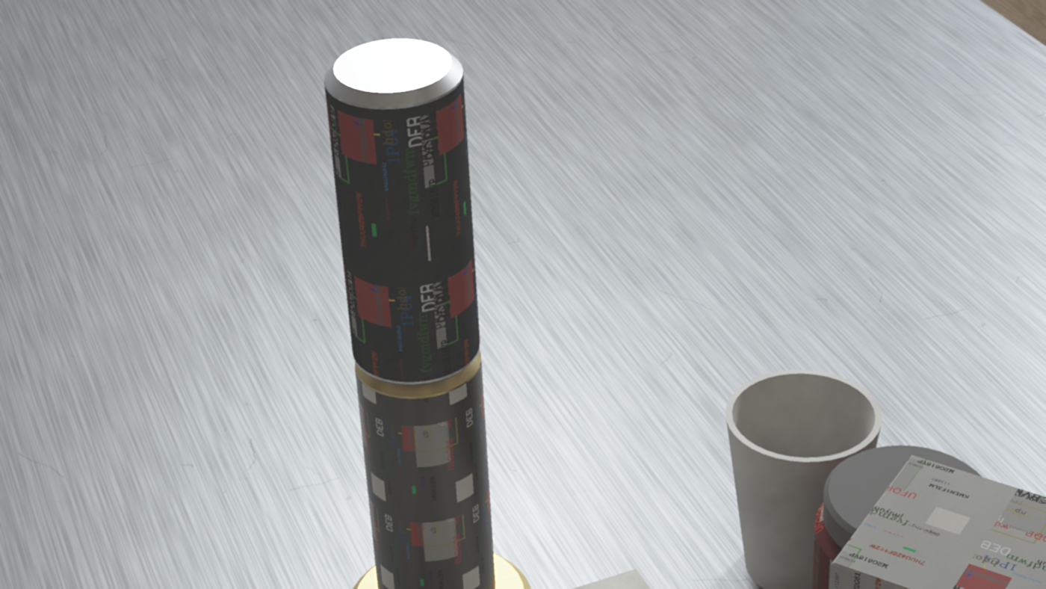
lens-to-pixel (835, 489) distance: 34.5in
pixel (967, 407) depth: 42.9in
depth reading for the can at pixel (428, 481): 33.9in
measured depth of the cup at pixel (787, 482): 36.3in
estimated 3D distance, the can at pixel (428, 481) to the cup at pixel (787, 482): 6.7in
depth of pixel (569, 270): 48.1in
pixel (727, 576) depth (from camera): 38.8in
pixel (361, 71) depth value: 30.6in
